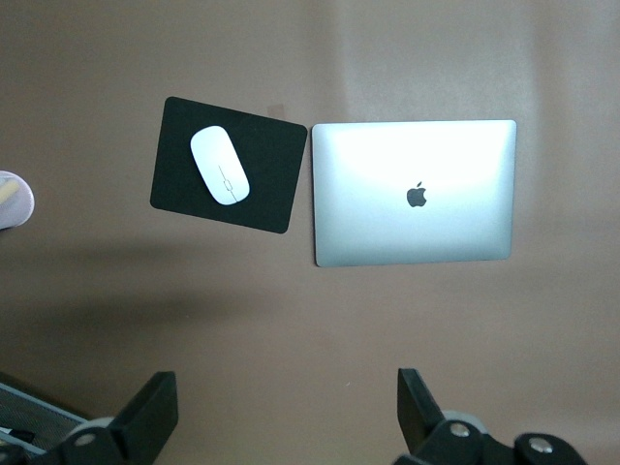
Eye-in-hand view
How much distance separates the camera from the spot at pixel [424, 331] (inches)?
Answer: 23.6 in
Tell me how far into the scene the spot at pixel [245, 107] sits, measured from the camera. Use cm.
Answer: 53.4 cm
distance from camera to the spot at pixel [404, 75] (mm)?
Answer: 537 mm
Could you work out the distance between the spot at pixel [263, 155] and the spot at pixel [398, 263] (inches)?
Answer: 10.3 in
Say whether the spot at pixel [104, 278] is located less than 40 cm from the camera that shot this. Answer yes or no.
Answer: No
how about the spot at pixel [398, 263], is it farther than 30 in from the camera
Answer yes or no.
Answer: No
